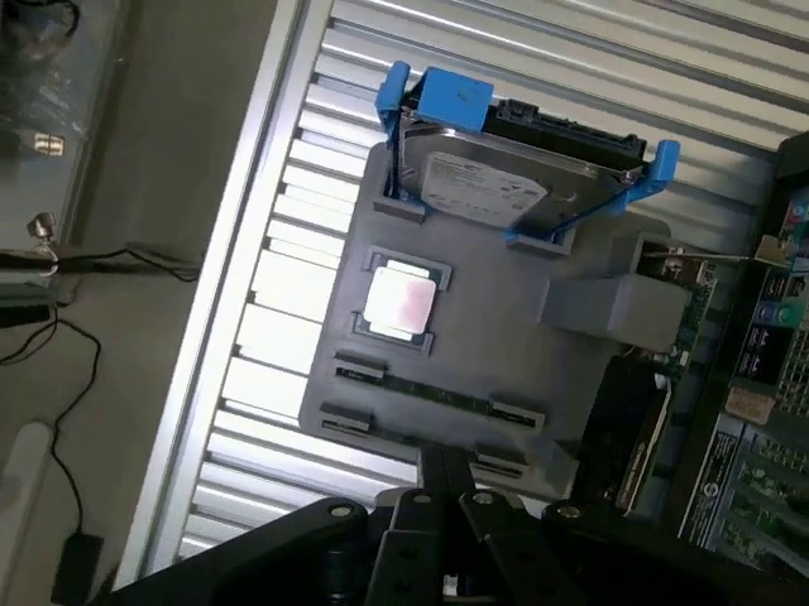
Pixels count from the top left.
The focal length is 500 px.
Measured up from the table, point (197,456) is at 0cm.
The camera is 35cm above the table.
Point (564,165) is 15cm above the table.
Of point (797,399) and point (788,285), point (788,285) is lower.
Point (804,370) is 7cm above the table.
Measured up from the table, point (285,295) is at 0cm.
